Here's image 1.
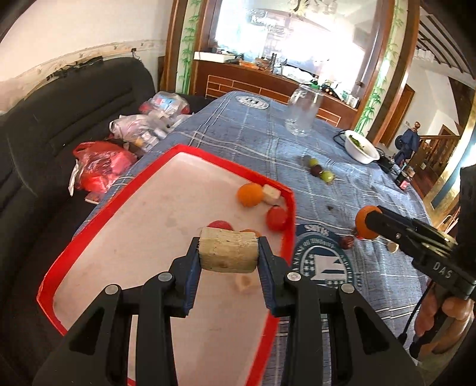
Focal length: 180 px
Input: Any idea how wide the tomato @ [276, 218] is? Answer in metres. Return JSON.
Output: {"answer_m": 0.026}
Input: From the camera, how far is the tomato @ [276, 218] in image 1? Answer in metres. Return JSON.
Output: {"answer_m": 0.224}
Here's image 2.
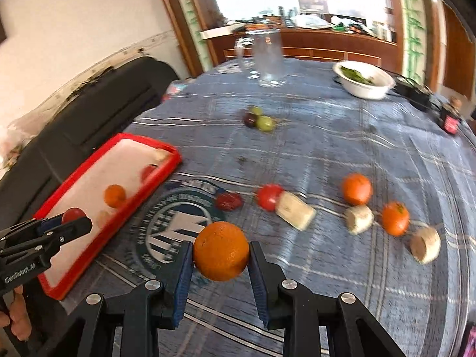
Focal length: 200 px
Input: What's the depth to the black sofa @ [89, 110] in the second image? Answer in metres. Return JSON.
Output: {"answer_m": 0.861}
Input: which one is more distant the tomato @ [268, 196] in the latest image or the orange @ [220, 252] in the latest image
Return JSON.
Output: {"answer": "tomato"}
